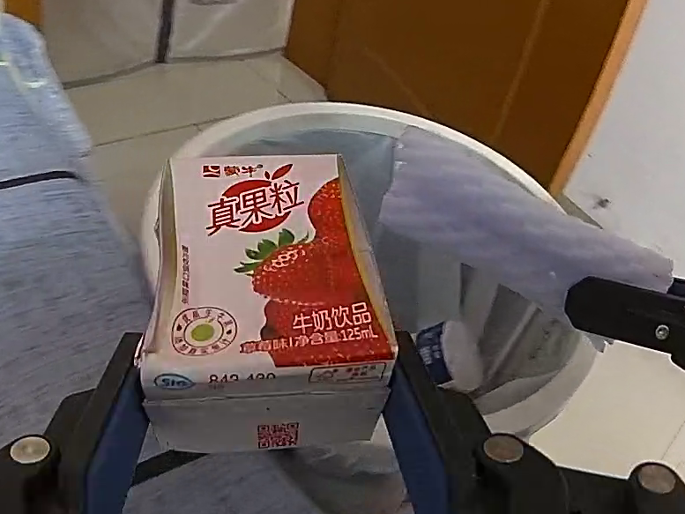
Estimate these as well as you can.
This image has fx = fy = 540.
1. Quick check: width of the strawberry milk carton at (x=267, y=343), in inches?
1.9 in
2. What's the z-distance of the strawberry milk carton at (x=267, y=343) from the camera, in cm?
10.2 cm
